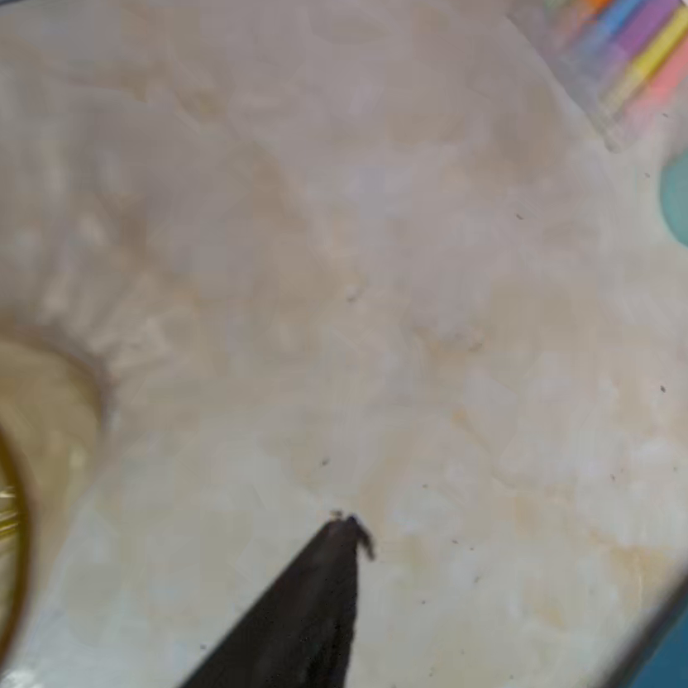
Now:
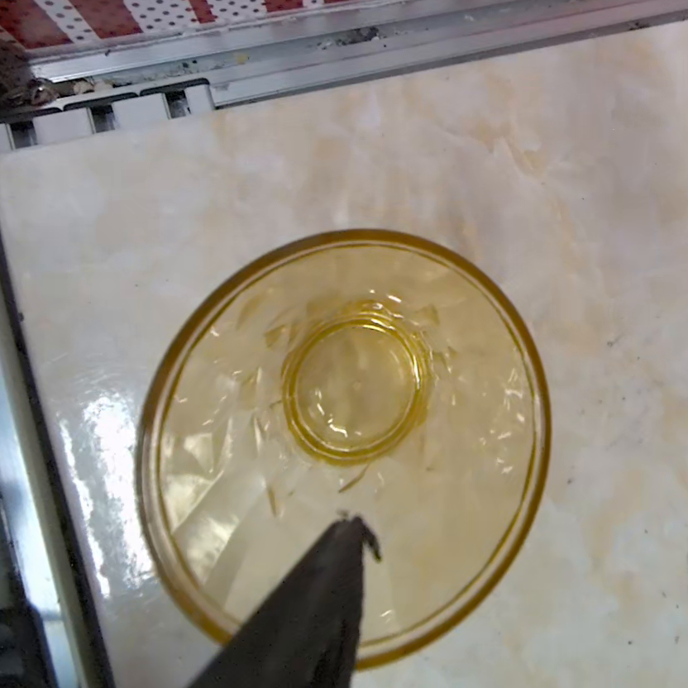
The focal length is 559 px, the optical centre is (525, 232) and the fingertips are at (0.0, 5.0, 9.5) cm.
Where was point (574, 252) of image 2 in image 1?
[285, 204]
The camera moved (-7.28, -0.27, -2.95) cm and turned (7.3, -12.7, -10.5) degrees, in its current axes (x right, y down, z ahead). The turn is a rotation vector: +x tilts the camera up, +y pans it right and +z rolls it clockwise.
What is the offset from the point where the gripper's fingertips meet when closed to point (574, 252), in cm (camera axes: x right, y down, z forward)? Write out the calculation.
Same point in image 1: (285, 204)
Lens distortion: small
Without the rotation = (285, 204) rotated by (-7.3, 12.7, 10.5) degrees = (423, 245)
Shift in x = 423 - 574 = -151 px
Pixels from centre = 423 - 525 = -102 px
Depth = (focal length · move right - pixels from centre · move ahead) / shift = (559 · (-7.28) - (-102) · (-2.95)) / (-151) = (-4069.52 - 300.9) / (-151) = -4370.42 / (-151) = 28.9 cm
Right of the camera = (x - centre x) · depth / focal length = (574 - 525) · 28.9 / 559 = 2.5 cm
Down from the camera = (y - centre y) · depth / focal length = (252 - 232) · 28.9 / 559 = 1.0 cm
Offset = (right, down, depth) - fingertips = (2.5, 1.0, 28.9) - (0.0, 5.0, 9.5) = (2.5, -4.0, 19.4) cm
Would the fingertips close on that exact spot? no
